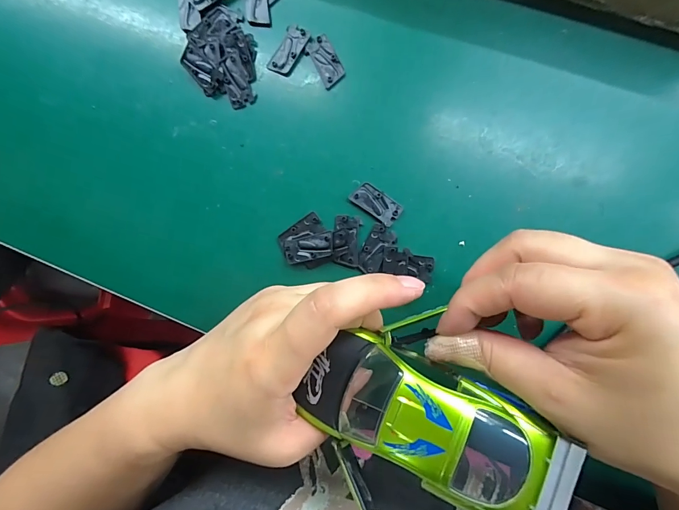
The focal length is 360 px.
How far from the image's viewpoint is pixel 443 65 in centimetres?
23.9

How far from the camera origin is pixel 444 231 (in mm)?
241

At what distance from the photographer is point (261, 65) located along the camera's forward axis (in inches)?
9.89

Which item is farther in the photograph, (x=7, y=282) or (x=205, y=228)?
(x=7, y=282)

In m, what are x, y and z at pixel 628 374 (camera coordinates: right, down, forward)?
(0.096, 0.040, 0.122)

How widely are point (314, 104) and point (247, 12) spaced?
78mm

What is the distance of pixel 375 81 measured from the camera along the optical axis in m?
0.245

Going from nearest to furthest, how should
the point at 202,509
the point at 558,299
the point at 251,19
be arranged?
the point at 558,299, the point at 202,509, the point at 251,19

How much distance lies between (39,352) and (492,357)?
24.81 inches

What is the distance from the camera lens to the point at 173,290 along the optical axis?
0.268m

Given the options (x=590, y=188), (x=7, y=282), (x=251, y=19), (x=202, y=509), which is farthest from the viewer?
(x=7, y=282)

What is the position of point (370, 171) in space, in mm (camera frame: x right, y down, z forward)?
(21, -57, 249)

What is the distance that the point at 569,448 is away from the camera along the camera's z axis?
5.51 inches

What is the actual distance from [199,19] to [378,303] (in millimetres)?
243

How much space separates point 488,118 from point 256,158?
158 millimetres

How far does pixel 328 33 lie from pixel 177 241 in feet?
0.593

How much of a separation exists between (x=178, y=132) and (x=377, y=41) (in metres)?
0.152

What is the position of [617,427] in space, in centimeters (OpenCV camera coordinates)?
(9.8, 6.0, 12.8)

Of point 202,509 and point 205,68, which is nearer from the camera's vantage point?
point 202,509

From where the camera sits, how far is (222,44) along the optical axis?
0.250 m

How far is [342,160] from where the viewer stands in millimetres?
251

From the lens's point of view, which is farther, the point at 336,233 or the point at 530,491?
the point at 336,233

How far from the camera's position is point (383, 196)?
245 millimetres
